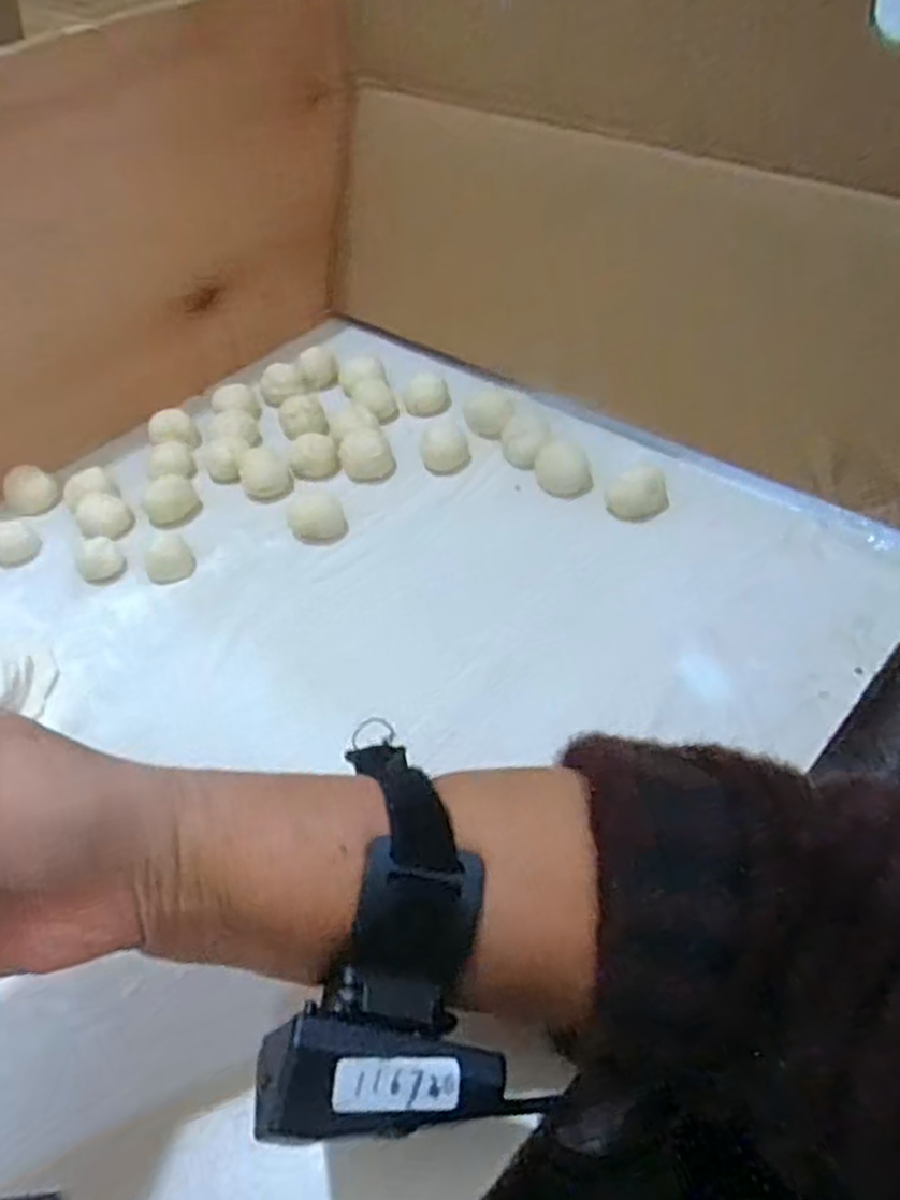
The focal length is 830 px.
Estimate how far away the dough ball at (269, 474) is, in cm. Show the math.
Endpoints: (265, 446), (265, 503)
Physical size ≈ 3.5 cm
Apparent size = 503 − 446 = 57 px
Distance = focal length × physical size / apparent size = 830 × 3.5 / 57 = 51.0 cm
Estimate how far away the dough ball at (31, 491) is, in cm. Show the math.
Endpoints: (2, 491), (60, 491)
Physical size ≈ 3.6 cm
Apparent size = 60 − 2 = 58 px
Distance = focal length × physical size / apparent size = 830 × 3.6 / 58 = 51.5 cm
